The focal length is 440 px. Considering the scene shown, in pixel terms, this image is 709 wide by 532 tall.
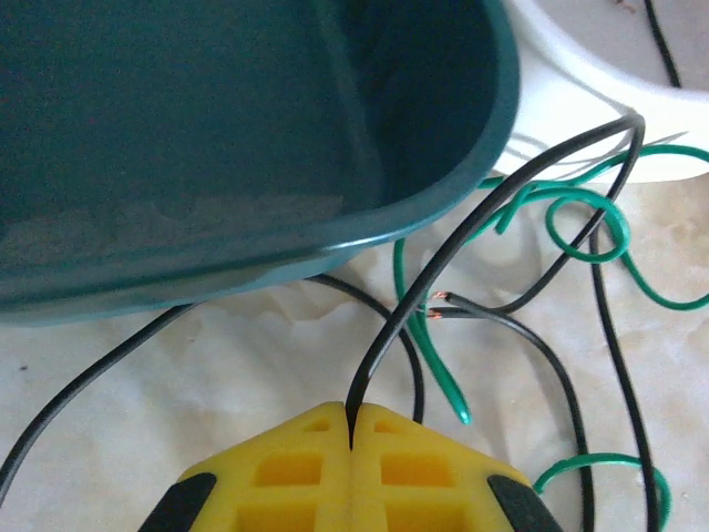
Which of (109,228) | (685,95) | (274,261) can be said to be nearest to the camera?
(274,261)

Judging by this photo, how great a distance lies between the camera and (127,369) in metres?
0.12

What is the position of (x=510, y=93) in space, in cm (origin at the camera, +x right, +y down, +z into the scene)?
(3.5, -3.7, 9.2)

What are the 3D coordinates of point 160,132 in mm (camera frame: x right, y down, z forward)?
(-60, -44, 140)

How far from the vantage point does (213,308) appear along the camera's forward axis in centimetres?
13.0

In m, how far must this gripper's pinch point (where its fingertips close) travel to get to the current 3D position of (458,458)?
0.03

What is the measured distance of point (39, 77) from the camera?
0.14 meters

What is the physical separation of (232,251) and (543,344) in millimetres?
121

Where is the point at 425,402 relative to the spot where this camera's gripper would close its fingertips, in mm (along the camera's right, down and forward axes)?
(24, 7, 43)

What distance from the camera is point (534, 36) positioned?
0.10 m

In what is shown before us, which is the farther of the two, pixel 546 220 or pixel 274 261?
pixel 546 220

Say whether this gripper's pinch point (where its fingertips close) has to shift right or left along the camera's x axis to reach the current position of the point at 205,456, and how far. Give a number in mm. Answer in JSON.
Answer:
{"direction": "left", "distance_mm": 40}

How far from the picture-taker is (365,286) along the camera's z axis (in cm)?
14.3

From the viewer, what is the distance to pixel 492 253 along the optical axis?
0.16 m

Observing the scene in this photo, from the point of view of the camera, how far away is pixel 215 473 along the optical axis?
0.213 ft

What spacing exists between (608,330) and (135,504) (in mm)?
163

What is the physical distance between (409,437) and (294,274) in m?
0.05

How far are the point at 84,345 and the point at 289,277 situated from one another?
0.06m

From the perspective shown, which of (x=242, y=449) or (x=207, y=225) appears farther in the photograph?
(x=207, y=225)

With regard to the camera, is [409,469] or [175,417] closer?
[409,469]

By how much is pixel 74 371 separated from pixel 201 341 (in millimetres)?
34

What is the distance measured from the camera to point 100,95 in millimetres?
139

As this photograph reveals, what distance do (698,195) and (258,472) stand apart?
8.63 inches

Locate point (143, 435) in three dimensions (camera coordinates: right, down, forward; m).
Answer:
(-0.055, 0.045, 0.116)

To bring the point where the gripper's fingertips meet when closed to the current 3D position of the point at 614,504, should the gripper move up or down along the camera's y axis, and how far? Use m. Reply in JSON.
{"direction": "down", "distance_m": 0.042}

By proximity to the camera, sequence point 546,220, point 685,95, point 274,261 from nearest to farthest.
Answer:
point 274,261, point 685,95, point 546,220

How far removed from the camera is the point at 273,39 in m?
0.16
